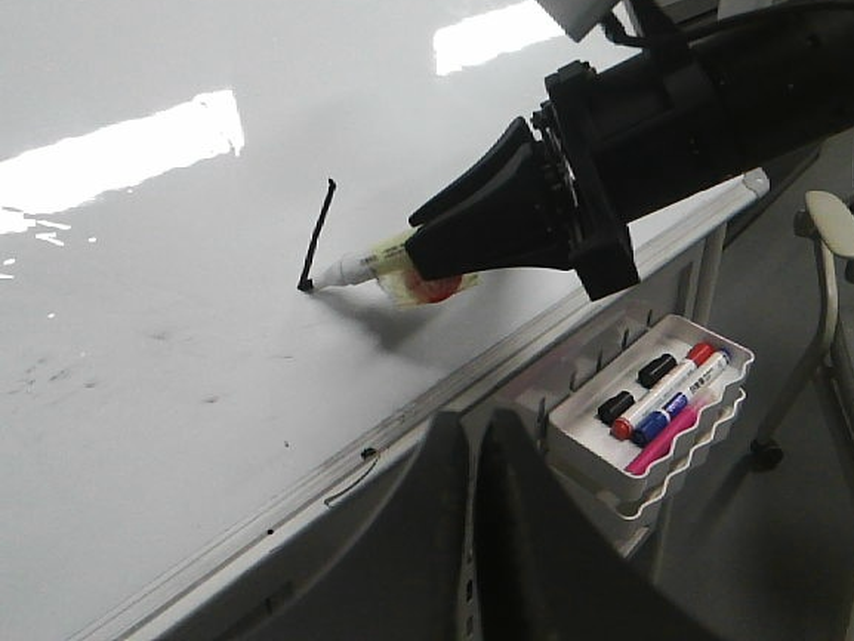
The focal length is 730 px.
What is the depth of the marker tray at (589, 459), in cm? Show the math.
Real size ≈ 10.9 cm
Opposite edges: (597, 374), (701, 462)
Apparent size = √((701 − 597)² + (462 − 374)²) = 136 px
Distance = focal length × real size / apparent size = 730 × 10.9 / 136 = 58.5 cm
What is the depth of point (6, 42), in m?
0.31
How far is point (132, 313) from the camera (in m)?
0.30
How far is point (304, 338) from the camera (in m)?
0.34
